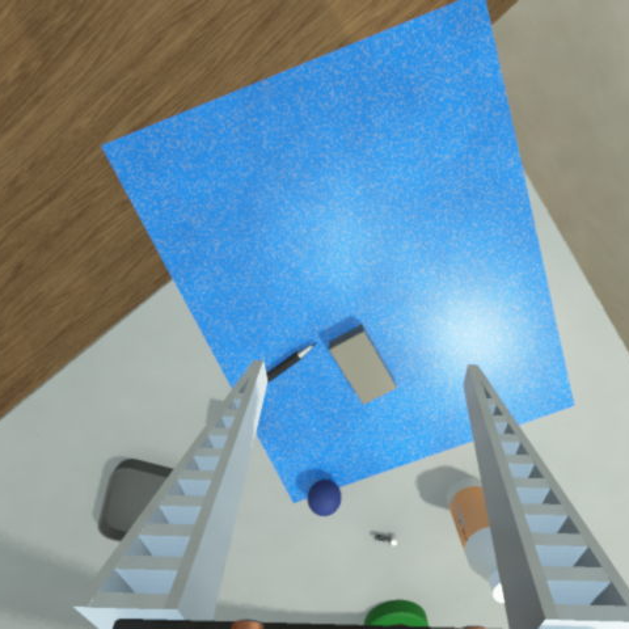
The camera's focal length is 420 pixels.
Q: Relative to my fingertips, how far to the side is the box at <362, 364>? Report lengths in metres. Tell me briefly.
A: It comes to 0.005 m to the left.
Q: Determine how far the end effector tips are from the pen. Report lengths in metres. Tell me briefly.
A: 0.315 m from the fingertips.
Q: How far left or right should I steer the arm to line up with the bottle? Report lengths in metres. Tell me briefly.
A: 0.118 m to the right, more or less.
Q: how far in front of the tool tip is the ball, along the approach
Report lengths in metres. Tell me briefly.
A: Estimated 0.146 m.
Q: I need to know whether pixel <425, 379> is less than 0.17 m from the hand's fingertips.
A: No.
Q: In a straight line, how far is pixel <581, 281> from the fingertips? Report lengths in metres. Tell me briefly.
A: The fingertips are 0.388 m from pixel <581, 281>.
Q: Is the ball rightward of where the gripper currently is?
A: No.
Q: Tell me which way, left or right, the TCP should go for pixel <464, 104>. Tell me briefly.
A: Easy: right.
